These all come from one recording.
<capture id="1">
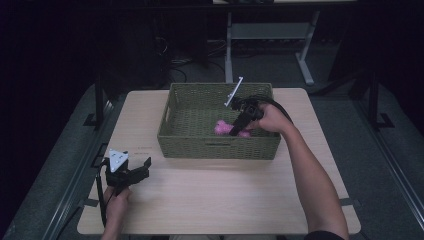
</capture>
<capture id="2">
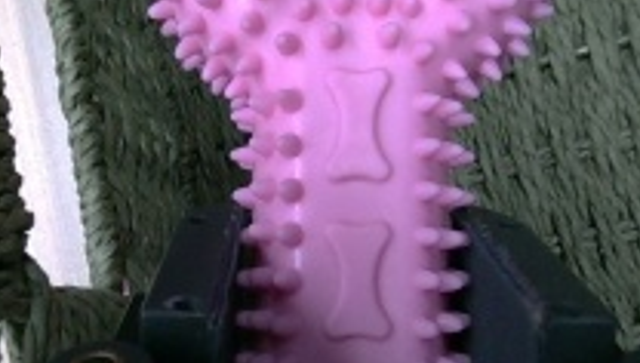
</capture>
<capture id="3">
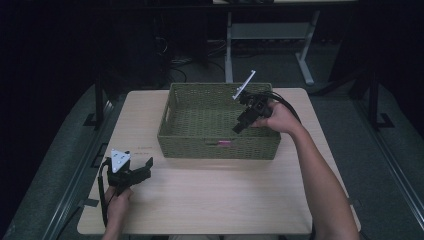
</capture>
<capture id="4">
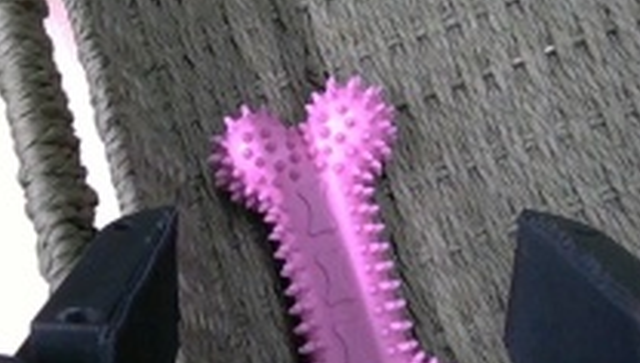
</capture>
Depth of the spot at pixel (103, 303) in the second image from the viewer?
9.3 cm.

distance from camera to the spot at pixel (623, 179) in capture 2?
18.5 cm.

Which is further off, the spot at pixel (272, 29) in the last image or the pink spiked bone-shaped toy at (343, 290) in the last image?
The spot at pixel (272, 29) in the last image.

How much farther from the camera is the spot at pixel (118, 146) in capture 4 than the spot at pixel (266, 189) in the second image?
8.3 cm.

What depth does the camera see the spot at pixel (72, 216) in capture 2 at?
20.7 cm.

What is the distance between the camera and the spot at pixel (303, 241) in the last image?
19.3 cm.

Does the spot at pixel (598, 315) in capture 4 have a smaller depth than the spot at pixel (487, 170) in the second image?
Yes.

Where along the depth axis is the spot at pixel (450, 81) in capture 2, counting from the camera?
8.0 cm.

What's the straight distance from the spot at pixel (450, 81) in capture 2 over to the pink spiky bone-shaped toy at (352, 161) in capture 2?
1.5 cm.

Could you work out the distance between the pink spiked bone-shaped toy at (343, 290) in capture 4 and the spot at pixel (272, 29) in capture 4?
10.1 cm.

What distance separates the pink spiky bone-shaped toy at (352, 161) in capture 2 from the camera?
7.6 cm.

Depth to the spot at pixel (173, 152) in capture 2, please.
18.6 cm.

